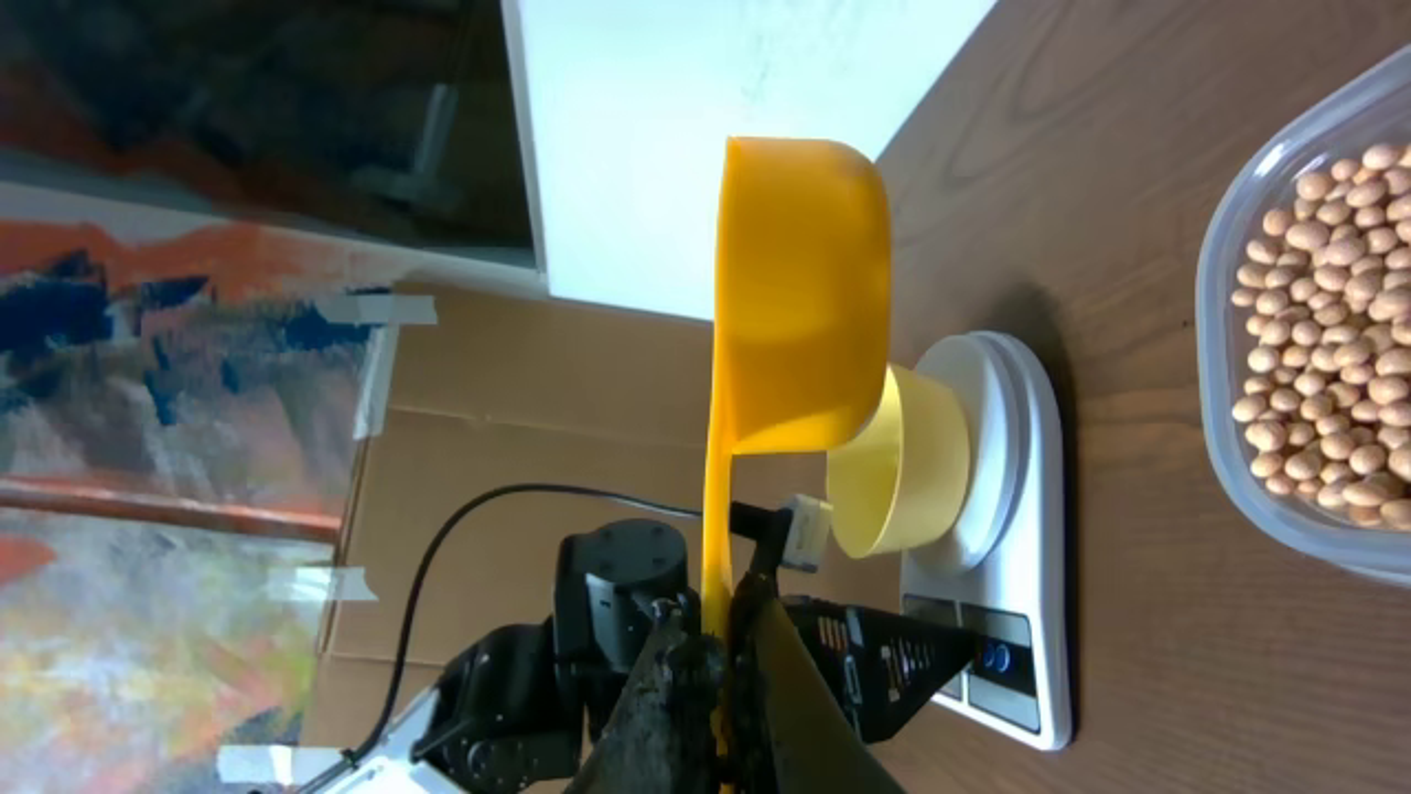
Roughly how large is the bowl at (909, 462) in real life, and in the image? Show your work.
Real span ≈ 9.9 cm
Edges: (898, 367), (898, 550)
Apparent span = 550 − 367 = 183 px
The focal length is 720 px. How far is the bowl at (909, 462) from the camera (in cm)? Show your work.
Depth = focal length × real span ÷ apparent span = 720 × 9.9 ÷ 183 = 39.0 cm
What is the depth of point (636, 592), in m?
0.34
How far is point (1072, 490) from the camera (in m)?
0.36
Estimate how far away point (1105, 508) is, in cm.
33.5
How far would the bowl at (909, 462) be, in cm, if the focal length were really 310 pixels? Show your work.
Depth = focal length × real span ÷ apparent span = 310 × 9.9 ÷ 183 = 16.8 cm
